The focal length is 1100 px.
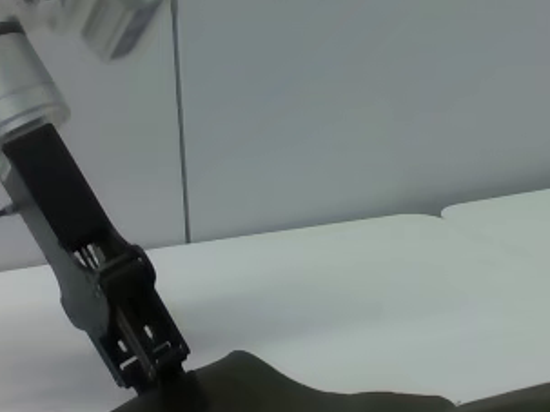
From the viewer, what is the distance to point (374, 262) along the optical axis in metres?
0.806

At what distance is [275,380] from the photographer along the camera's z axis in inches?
23.43

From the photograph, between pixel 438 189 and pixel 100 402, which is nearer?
pixel 100 402

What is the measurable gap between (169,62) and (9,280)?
200 millimetres

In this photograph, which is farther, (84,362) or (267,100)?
(267,100)

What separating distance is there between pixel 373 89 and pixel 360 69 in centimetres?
2.1

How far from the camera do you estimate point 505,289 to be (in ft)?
2.426

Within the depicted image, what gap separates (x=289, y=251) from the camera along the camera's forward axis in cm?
84.6

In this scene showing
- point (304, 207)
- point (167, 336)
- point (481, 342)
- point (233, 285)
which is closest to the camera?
point (167, 336)

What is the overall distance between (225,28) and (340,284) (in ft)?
0.747

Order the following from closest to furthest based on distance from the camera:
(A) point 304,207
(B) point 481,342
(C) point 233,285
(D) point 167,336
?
1. (D) point 167,336
2. (B) point 481,342
3. (C) point 233,285
4. (A) point 304,207

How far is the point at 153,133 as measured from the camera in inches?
33.55

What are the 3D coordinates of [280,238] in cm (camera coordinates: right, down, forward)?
(0.4, 2.6, 88.1)

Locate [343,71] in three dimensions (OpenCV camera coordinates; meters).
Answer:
(0.057, -0.111, 0.898)

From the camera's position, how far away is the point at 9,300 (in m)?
0.766

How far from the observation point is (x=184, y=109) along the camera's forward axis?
0.857 m

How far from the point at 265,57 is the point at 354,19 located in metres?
0.082

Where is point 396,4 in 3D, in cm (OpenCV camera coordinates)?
(10.1, -16.7, 90.0)

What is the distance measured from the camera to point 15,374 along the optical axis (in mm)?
641

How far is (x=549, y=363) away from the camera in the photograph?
24.18 inches

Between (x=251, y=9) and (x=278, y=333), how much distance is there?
0.952 feet

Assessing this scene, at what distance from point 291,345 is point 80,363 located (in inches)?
4.85

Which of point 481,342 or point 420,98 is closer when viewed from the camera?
point 481,342
